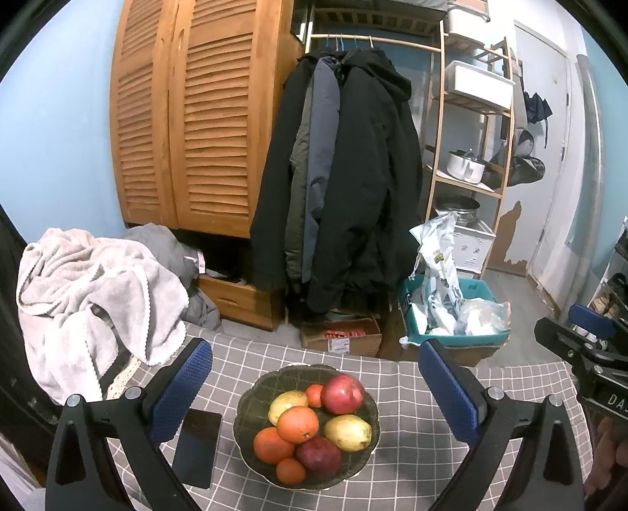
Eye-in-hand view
* **more distant of the point at column 294, row 330 / the point at column 353, row 79:** The point at column 294, row 330.
* **the point at column 233, row 216 distance to camera:** 78.4 centimeters.
* **depth of the point at column 172, row 145:** 69.7 centimeters.
* **distance to the point at column 391, row 168 minus distance to the point at column 442, row 418:** 24.8 centimeters.
* **depth at the point at column 156, row 239:** 73.4 centimeters.
* **est. distance the point at column 294, row 330 to the point at column 442, row 418:** 74.6 centimeters.
